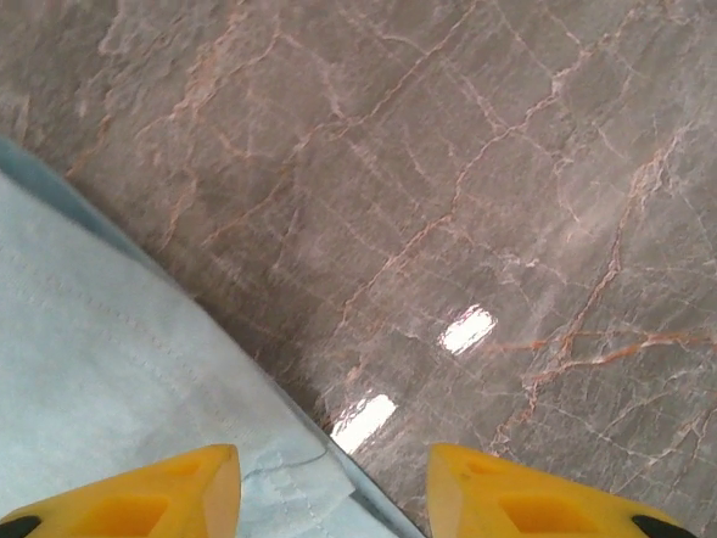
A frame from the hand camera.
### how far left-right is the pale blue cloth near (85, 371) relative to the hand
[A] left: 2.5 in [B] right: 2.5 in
[A] left: 2.5 in

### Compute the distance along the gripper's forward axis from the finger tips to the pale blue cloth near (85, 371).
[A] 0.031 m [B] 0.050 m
[A] 0.031 m

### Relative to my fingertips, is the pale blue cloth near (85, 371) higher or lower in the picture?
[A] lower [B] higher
[B] higher

